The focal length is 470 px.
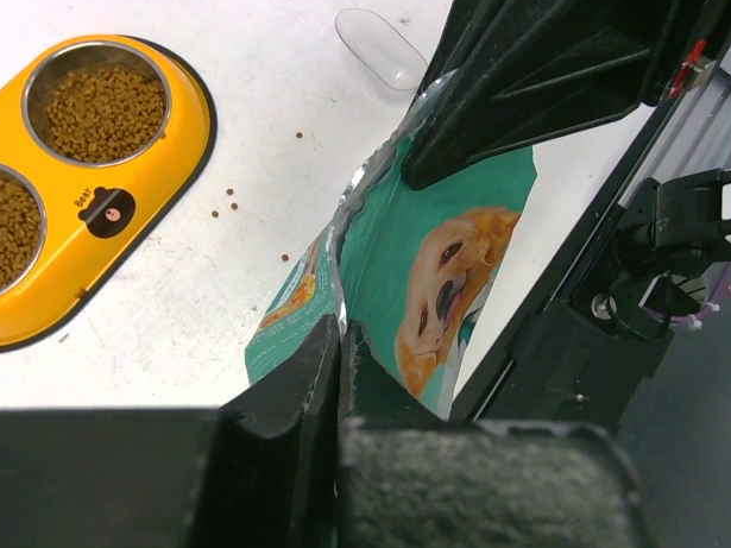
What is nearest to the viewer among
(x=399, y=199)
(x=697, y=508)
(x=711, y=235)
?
(x=399, y=199)

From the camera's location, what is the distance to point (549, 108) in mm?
158

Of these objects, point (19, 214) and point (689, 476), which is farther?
point (689, 476)

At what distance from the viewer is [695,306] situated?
0.55 metres

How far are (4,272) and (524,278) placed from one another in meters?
0.53

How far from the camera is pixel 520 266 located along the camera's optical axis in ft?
1.75

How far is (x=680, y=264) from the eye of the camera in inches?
17.73

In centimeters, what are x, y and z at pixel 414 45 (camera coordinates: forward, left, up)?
(56.9, -5.9, 27.8)

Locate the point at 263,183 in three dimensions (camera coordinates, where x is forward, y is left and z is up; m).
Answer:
(0.509, 0.112, 0.099)

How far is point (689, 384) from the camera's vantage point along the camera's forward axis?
1.751 ft

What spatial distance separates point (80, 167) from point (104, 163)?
2.2cm

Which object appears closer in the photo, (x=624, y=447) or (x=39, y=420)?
(x=39, y=420)

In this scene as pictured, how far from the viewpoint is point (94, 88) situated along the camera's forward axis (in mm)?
478

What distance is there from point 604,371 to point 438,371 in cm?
33.5

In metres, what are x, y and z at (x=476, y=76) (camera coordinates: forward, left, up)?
(0.136, -0.032, 0.057)

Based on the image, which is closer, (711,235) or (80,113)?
(711,235)

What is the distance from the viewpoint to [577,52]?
0.14 meters

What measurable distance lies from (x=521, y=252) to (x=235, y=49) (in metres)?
0.40

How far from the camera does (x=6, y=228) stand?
424 mm

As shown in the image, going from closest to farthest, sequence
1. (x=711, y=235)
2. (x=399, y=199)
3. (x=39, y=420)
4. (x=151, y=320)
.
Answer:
(x=39, y=420)
(x=399, y=199)
(x=711, y=235)
(x=151, y=320)

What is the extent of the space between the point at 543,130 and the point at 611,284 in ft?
1.43

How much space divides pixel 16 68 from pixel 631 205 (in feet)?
2.35

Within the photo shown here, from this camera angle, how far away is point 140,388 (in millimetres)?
450
